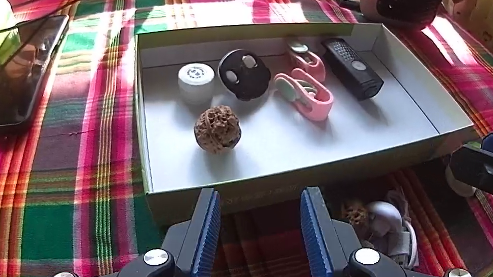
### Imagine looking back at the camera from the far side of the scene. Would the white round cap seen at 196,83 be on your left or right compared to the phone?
left

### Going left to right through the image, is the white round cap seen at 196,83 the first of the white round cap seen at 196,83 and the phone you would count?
no

